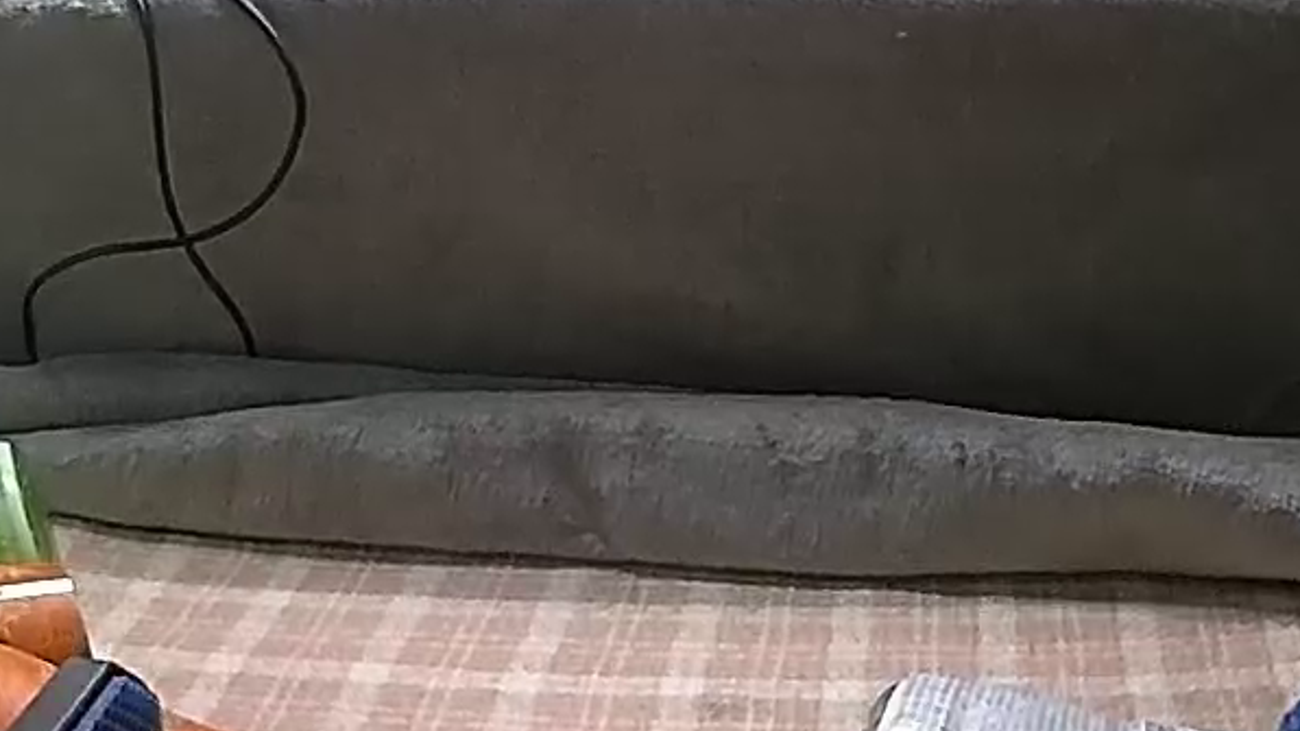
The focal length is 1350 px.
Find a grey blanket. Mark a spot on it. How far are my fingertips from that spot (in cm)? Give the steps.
Where the fingertips would meet: at (718, 672), depth ≈ 12.9 cm
Grey blanket: at (184, 444), depth ≈ 44.7 cm
Forward = object depth - fingertip depth = 44.7 - 12.9 = 31.8 cm
Right of the fingertips ≈ -18.5 cm
Down from the fingertips ≈ 1.4 cm
Distance = √(forward² + right² + down²) = √(31.8² + (-18.5)² + 1.4²) = 36.8 cm
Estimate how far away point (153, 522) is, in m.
0.45
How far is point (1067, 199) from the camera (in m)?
0.43
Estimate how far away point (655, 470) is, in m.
0.43
